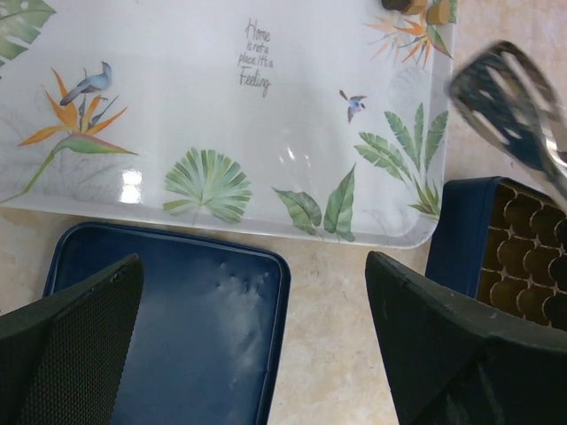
Question: Tell me the distance from the viewpoint to the blue lid near (174, 327). Answer in millimetres. Roughly is fine. Digits only.
Answer: 297

Question: Would you say point (75, 397) lies more than 180 mm from where the camera is? Reply YES or NO.
Answer: NO

Question: Camera distance of the leaf-print tray near (182, 115)? Answer in millimetres. Roughly is fine. Digits only.
Answer: 295

